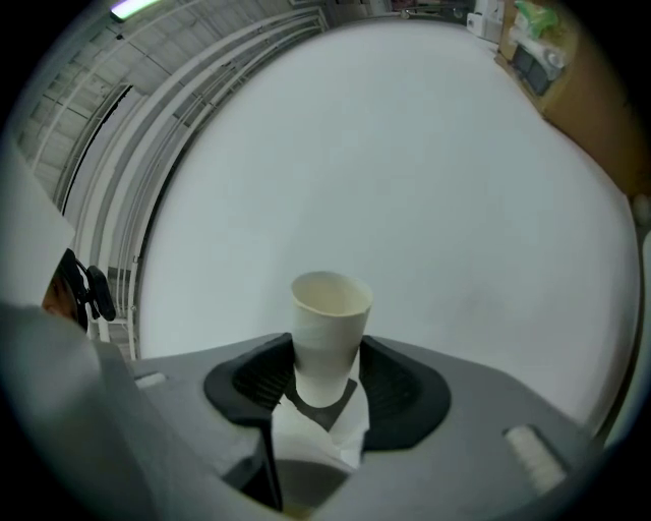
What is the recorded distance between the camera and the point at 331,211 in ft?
0.811

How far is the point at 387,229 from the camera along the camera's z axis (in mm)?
210

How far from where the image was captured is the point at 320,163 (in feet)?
0.912

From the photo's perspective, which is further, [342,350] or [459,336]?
[459,336]

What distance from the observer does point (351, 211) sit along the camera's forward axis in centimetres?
23.4

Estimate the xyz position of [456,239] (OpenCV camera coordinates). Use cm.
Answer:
(18.2, -2.6, 17.6)

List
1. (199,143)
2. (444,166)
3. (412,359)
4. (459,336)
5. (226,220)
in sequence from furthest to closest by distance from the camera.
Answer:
(199,143)
(226,220)
(444,166)
(459,336)
(412,359)

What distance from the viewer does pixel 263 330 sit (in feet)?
0.813

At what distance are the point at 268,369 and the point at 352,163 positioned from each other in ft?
1.012

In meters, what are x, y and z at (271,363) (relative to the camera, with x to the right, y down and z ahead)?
(-0.033, 0.063, 0.079)

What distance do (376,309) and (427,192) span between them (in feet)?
0.625

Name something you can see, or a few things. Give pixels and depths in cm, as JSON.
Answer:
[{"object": "tube", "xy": [329, 326], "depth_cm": 7.9}]

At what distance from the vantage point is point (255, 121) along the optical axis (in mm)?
455

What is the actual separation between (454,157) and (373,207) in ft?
0.592

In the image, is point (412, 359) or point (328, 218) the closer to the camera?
point (412, 359)

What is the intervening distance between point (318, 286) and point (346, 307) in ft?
0.083

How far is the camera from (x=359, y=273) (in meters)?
0.211

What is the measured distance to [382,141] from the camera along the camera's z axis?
0.787 ft
